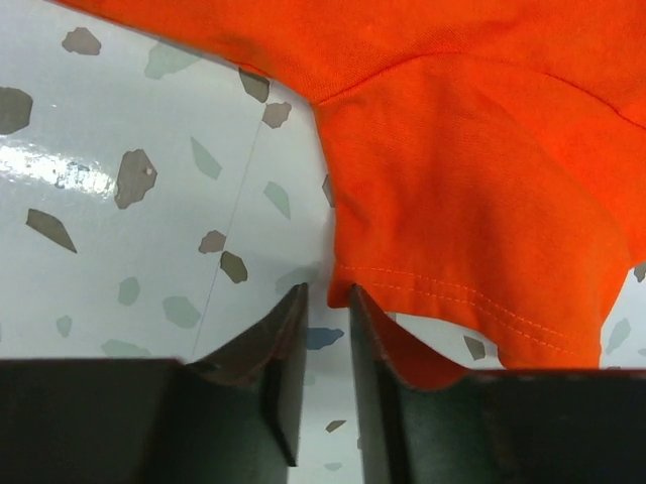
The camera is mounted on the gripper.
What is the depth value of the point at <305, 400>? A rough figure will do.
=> 0.18 meters
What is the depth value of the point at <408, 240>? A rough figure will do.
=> 0.16 meters
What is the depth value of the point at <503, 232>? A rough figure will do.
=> 0.14 meters
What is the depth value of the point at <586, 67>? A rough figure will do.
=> 0.15 meters
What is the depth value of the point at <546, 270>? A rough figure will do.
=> 0.14 meters
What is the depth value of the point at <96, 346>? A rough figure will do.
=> 0.15 meters
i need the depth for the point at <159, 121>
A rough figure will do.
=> 0.13 meters
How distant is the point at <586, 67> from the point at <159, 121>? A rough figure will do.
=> 0.15 meters
